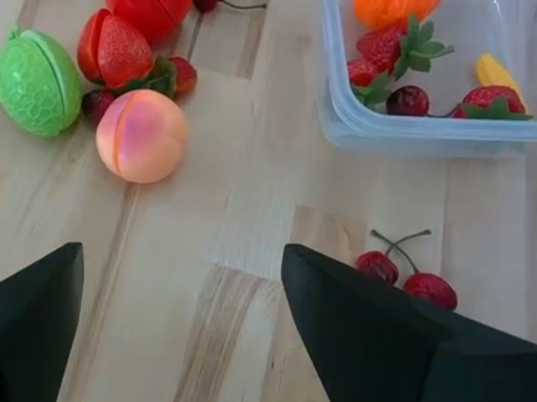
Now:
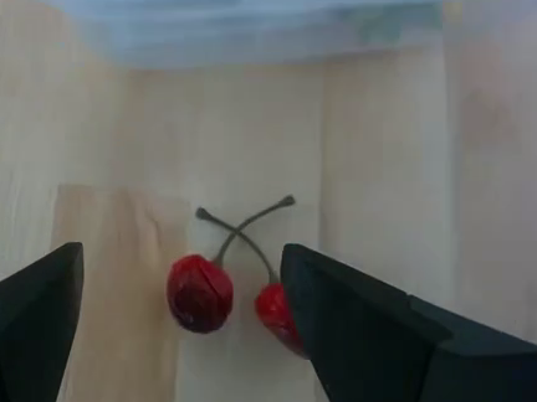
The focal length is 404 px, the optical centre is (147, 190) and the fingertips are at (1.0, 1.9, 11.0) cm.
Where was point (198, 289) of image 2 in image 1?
[374, 271]
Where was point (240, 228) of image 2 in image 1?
[396, 243]
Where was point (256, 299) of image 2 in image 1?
[407, 281]
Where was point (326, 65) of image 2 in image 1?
[450, 161]
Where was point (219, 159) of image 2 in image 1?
[386, 204]
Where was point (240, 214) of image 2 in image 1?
[397, 235]
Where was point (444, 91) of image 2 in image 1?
[526, 187]
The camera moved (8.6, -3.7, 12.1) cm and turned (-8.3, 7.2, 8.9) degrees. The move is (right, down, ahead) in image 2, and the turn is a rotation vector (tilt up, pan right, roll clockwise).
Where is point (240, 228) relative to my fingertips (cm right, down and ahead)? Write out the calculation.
Same point in image 1: (396, 243)
Lens distortion: small
With the camera's turn undone = (396, 243) rotated by (8.3, -7.2, -8.9) degrees = (331, 150)
Disparity in x = 331 - 240 = 91 px
Pixels from centre = 331 - 147 = 184 px
Depth = (focal length * move right - pixels from centre * move ahead) / disparity = (404 * 8.6 - 184 * 12.1) / 91 = (3474.4 - 2226.4) / 91 = 1248 / 91 = 13.7 cm
Right of the camera = (x - centre x) * depth / focal length = (240 - 147) * 13.7 / 404 = 3.2 cm
Down from the camera = (y - centre y) * depth / focal length = (228 - 190) * 13.7 / 404 = 1.3 cm
From the fingertips = (right, down, depth) - fingertips = (3.2, 1.3, 13.7) - (1.0, 1.9, 11.0) = (2.2, -0.6, 2.7) cm
Is that point where the fingertips would close? no
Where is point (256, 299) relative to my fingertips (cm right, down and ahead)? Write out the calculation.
Same point in image 1: (407, 281)
Lens distortion: small
With the camera's turn undone = (407, 281) rotated by (8.3, -7.2, -8.9) degrees = (343, 183)
Disparity in y = 183 - 299 = -116 px
Pixels from centre = 183 - 190 = -7 px
Depth = (focal length * move down - pixels from centre * move ahead) / disparity = (404 * (-3.7) - (-7) * 12.1) / (-116) = (-1494.8 - (-84.7)) / (-116) = -1410.1 / (-116) = 12.2 cm
Right of the camera = (x - centre x) * depth / focal length = (256 - 147) * 12.2 / 404 = 3.3 cm
Down from the camera = (y - centre y) * depth / focal length = (299 - 190) * 12.2 / 404 = 3.3 cm
From the fingertips = (right, down, depth) - fingertips = (3.3, 3.3, 12.2) - (1.0, 1.9, 11.0) = (2.3, 1.4, 1.2) cm
Is that point where the fingertips would close? maybe
